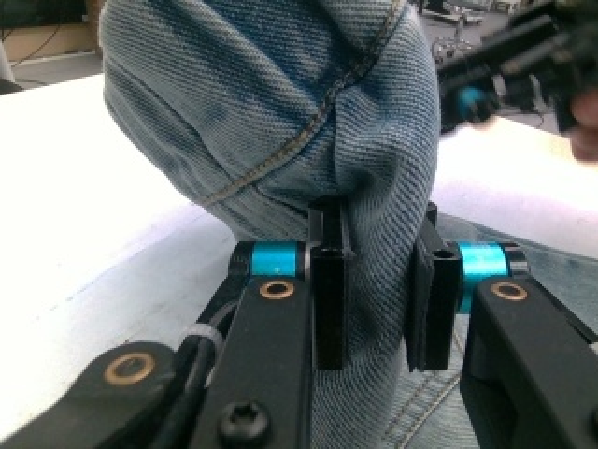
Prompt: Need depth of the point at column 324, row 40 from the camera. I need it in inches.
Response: 3.8 inches

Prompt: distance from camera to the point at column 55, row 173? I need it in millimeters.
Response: 269 millimeters

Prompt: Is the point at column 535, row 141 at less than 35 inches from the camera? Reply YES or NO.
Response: YES

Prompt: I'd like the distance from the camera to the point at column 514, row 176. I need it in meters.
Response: 0.323 meters

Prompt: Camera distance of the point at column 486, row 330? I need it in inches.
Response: 2.6 inches

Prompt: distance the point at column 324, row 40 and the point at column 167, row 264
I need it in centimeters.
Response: 15.1 centimeters

